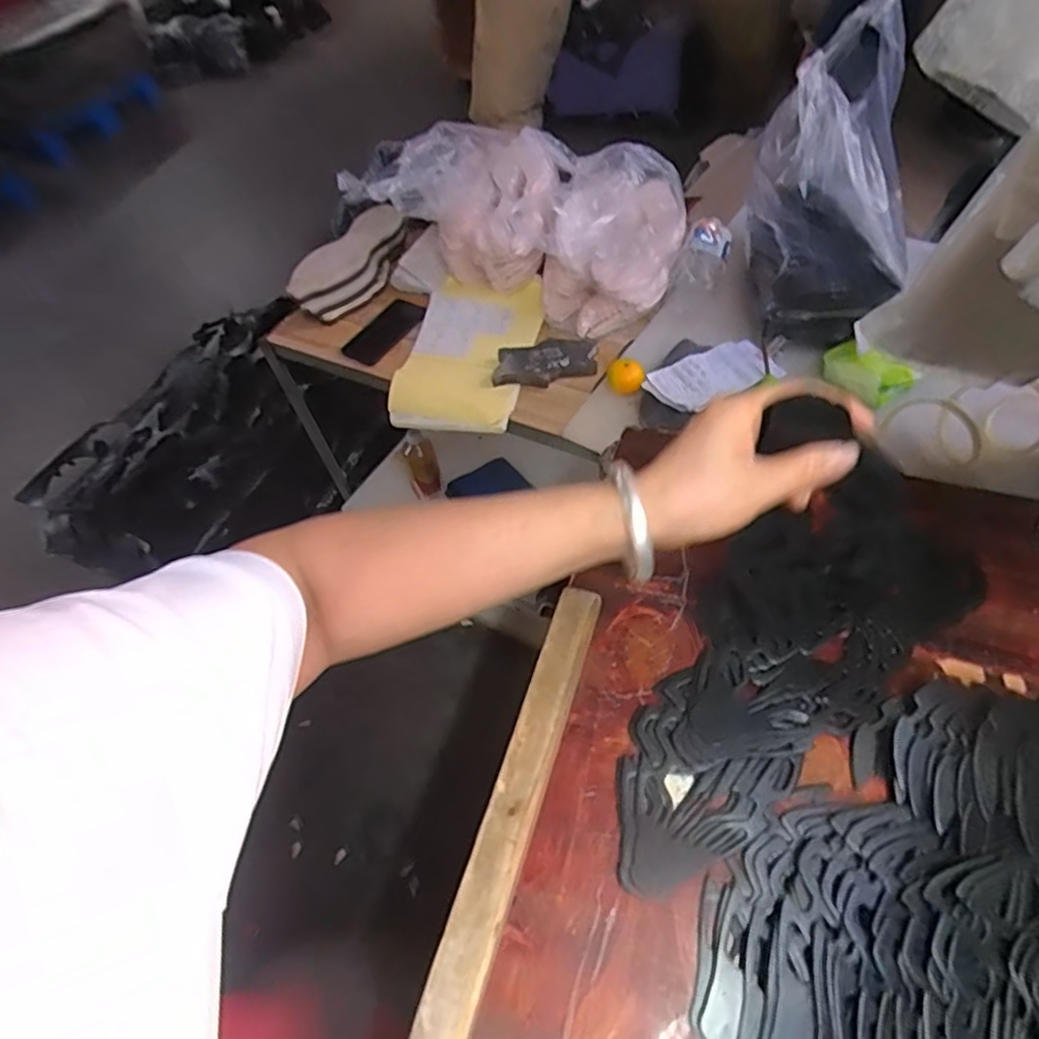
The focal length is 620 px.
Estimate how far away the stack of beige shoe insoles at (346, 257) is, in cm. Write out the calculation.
Edge pixels: (298, 306), (407, 222)
Actual size ~ 25.6 cm
Size in pixels = sqrt((407 - 298)**2 + (306 - 222)**2) = 138 px
Distance = focal length * actual size / size in pixels = 620 * 25.6 / 138 = 115.0 cm
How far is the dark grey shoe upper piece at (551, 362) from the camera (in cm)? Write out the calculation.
Edge pixels: (495, 367), (597, 367)
Actual size ~ 16.4 cm
Size in pixels = 597 - 495 = 102 px
Distance = focal length * actual size / size in pixels = 620 * 16.4 / 102 = 99.7 cm
